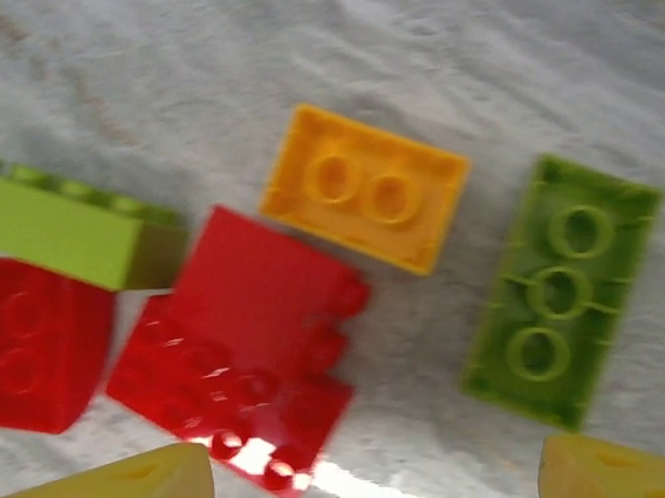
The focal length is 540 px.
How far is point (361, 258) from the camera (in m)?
0.16
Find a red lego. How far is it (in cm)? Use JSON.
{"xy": [40, 328], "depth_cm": 15.0}
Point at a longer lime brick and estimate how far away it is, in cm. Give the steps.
Location: (110, 240)
Edges: (41, 267), (67, 180)
Size in pixels = √((67 - 41)² + (267 - 180)²) = 91 px
True size ≈ 2.4 cm
Distance = focal length × true size / size in pixels = 540 × 2.4 / 91 = 14.2 cm
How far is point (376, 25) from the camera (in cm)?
16.2
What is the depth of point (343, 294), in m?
0.13
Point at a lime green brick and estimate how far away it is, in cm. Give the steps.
Location: (582, 227)
Edges: (518, 412), (601, 173)
Size in pixels = √((601 - 518)² + (412 - 173)²) = 253 px
True size ≈ 6.2 cm
Distance = focal length × true size / size in pixels = 540 × 6.2 / 253 = 13.2 cm
